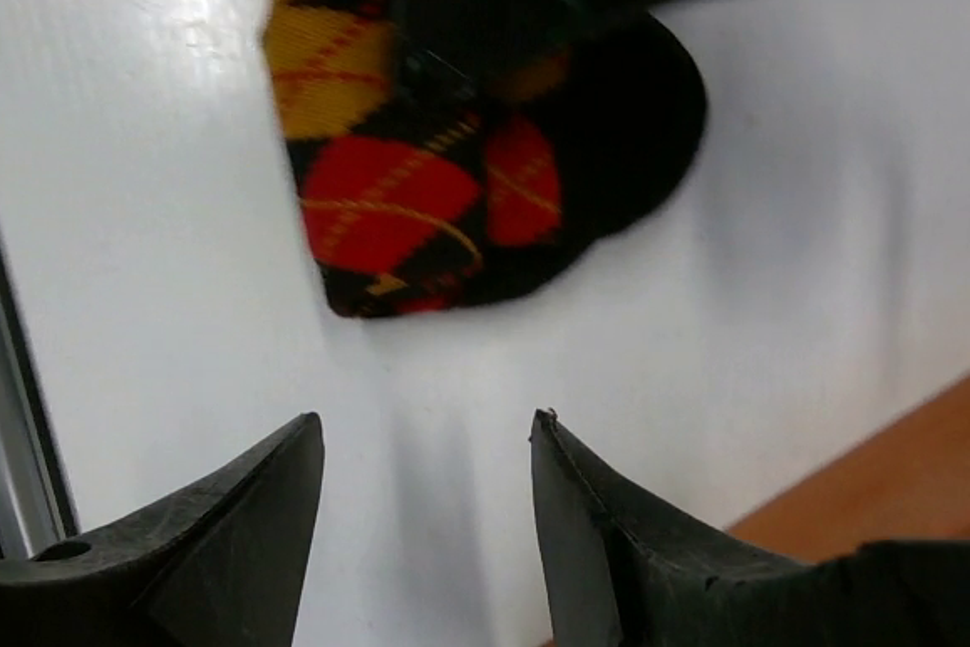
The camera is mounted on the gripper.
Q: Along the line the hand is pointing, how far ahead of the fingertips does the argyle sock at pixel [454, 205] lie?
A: The argyle sock at pixel [454, 205]: 0.053 m.
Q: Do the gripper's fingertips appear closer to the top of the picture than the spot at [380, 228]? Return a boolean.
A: False.
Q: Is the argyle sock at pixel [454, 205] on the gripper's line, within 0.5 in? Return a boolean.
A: false
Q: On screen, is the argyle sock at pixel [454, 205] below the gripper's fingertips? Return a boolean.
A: False.
